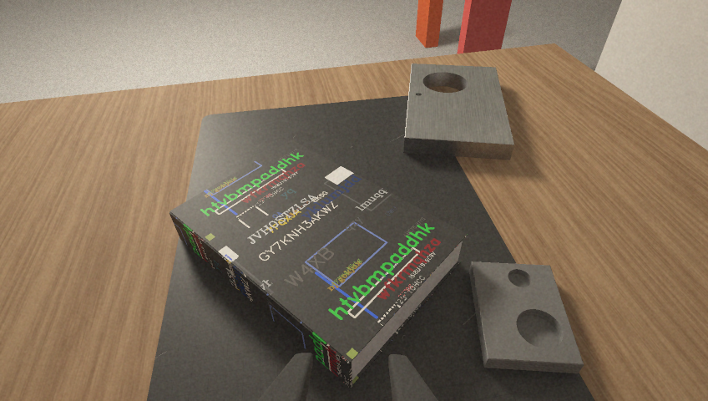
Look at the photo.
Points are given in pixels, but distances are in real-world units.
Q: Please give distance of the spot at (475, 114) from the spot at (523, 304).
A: ~0.232m.
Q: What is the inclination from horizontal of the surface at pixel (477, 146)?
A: ~88°.
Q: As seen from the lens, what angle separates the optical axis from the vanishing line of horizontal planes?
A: ~42°.
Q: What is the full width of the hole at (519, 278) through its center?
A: ~0.016m.
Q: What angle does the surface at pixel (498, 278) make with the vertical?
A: ~90°.
